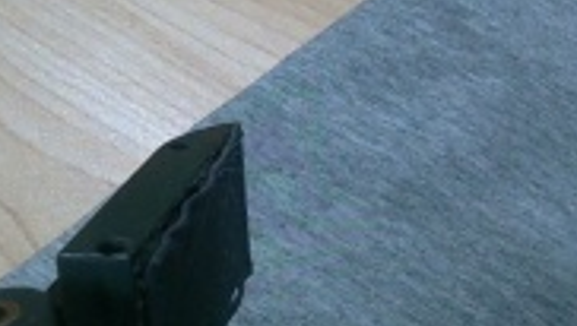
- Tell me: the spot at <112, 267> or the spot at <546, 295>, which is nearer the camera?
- The spot at <112, 267>.
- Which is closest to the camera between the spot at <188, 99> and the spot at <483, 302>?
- The spot at <483, 302>.
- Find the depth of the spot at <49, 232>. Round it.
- 15 centimetres.
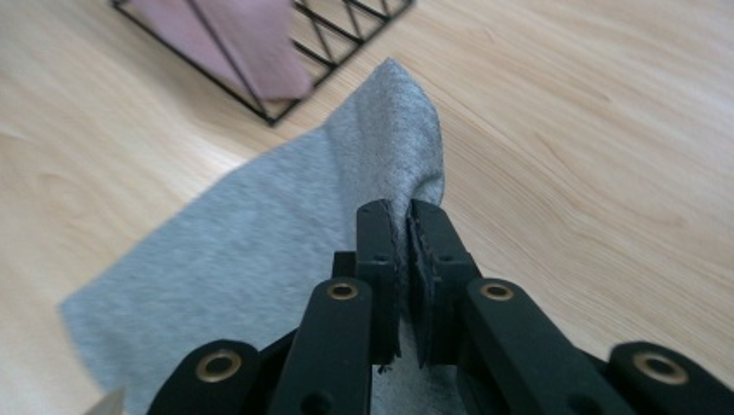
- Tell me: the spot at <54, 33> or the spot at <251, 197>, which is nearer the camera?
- The spot at <251, 197>.
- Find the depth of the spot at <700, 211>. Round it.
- 22 centimetres.
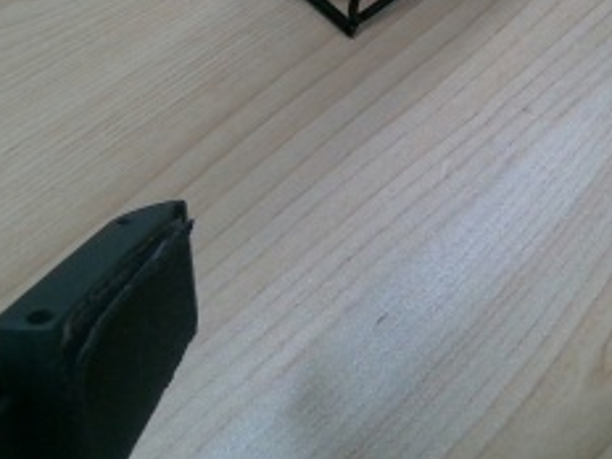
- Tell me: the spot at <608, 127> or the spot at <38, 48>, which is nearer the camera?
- The spot at <608, 127>.
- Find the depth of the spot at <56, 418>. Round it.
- 7 centimetres.
